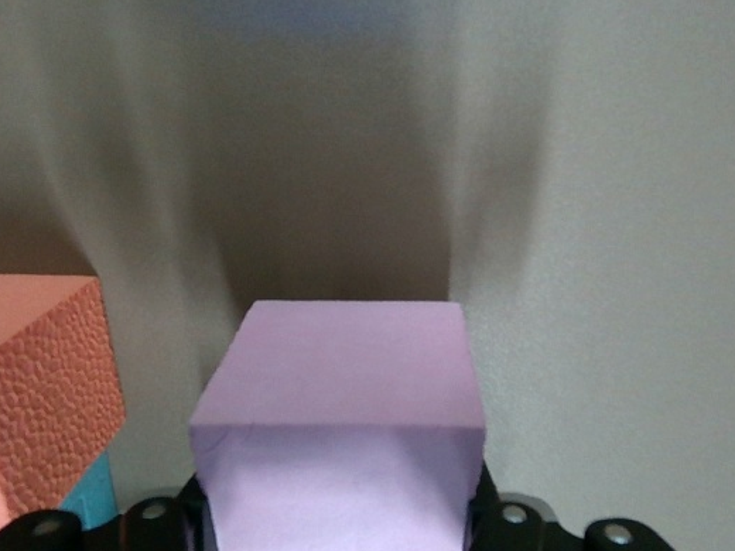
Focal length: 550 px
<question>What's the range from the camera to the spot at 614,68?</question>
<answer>Roughly 151 mm.</answer>
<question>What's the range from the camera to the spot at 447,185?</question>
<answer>Roughly 167 mm.</answer>
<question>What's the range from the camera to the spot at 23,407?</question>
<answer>Roughly 153 mm.</answer>
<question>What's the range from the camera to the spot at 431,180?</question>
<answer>Roughly 166 mm.</answer>
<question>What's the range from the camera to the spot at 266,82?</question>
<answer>Roughly 158 mm.</answer>
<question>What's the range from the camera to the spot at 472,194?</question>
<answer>Roughly 167 mm.</answer>
